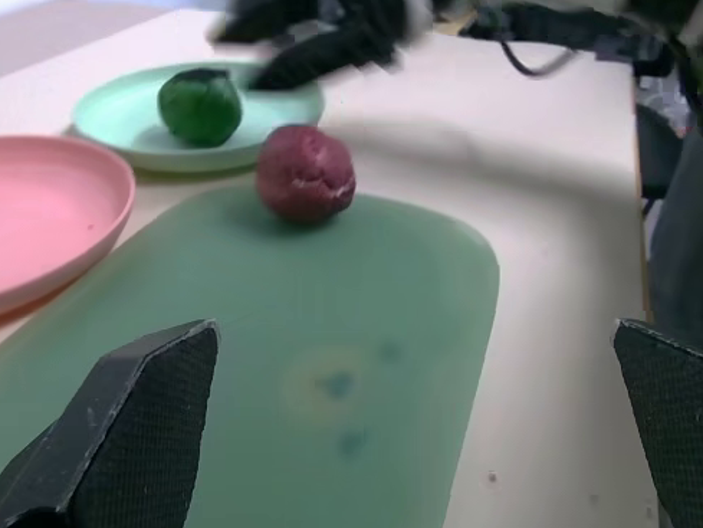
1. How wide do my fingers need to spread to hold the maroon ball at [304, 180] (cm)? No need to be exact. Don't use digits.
Five centimetres
